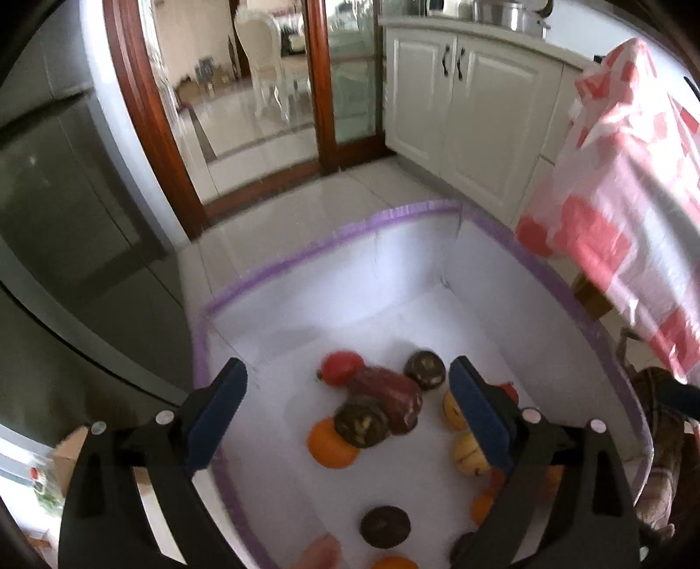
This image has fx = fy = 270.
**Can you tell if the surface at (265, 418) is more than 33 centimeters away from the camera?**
no

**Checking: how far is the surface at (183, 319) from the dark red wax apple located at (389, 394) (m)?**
0.897 meters

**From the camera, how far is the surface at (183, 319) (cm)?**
83.3 centimeters

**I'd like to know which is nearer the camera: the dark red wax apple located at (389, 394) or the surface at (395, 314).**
the dark red wax apple located at (389, 394)

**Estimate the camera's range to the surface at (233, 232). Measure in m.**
1.088 meters

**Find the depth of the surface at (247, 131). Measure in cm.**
183.3 centimeters

